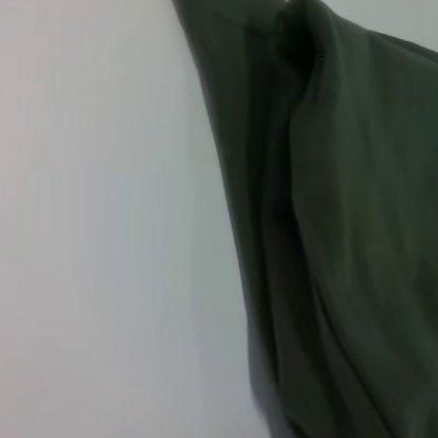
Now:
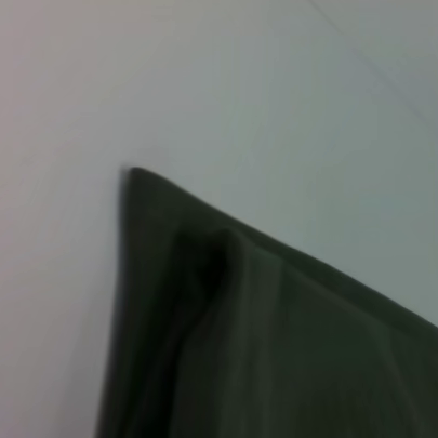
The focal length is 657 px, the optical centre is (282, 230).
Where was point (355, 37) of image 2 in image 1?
out of view
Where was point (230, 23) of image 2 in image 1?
out of view
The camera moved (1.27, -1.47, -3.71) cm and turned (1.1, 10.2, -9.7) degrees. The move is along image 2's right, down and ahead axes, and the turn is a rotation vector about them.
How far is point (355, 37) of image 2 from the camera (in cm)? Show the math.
Match in image 1: out of view, so can't triangulate
Depth ≈ 49.2 cm
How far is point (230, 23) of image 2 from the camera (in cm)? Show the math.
Match in image 1: out of view, so can't triangulate
Depth ≈ 36.4 cm
